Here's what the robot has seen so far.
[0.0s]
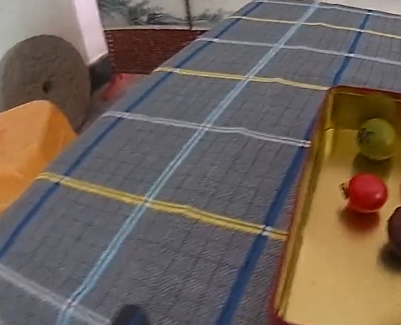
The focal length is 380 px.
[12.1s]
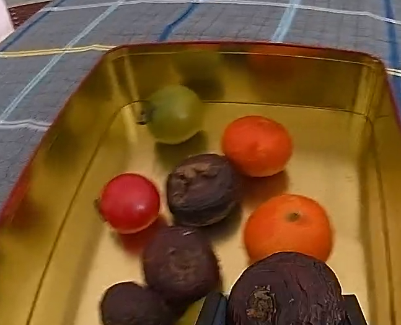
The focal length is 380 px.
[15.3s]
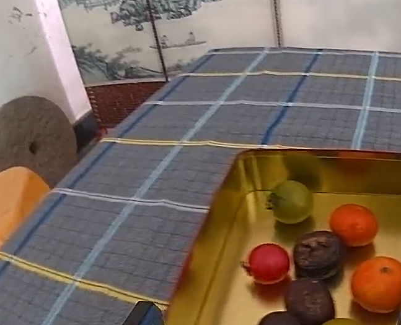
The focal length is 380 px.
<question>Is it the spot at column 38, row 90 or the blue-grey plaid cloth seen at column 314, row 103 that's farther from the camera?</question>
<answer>The spot at column 38, row 90</answer>
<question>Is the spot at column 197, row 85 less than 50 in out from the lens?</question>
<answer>Yes</answer>
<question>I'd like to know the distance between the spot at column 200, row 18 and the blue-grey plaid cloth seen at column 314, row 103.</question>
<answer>37.6 in</answer>
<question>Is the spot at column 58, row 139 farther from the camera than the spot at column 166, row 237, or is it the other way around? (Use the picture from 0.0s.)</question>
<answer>The spot at column 58, row 139</answer>
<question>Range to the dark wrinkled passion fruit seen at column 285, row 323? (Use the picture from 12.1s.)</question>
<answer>3.6 in</answer>
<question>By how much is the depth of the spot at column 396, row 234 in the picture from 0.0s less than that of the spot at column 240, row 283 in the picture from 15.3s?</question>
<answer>2.2 in</answer>
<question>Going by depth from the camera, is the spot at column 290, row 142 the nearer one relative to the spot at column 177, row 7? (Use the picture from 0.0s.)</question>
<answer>Yes</answer>
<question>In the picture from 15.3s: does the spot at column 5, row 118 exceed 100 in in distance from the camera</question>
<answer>No</answer>
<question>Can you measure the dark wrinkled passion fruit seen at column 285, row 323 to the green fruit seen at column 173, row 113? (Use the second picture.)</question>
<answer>5.9 in</answer>
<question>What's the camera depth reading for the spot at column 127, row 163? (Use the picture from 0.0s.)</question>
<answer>14.2 in</answer>
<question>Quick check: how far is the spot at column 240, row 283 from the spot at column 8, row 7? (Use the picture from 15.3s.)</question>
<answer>65.6 in</answer>
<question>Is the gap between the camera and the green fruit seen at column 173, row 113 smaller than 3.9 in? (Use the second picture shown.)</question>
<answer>No</answer>
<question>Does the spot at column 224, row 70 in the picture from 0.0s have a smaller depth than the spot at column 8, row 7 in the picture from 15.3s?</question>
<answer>Yes</answer>
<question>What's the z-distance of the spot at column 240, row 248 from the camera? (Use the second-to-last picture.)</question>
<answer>7.2 in</answer>
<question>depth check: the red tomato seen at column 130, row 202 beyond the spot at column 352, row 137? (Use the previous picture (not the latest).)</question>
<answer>No</answer>
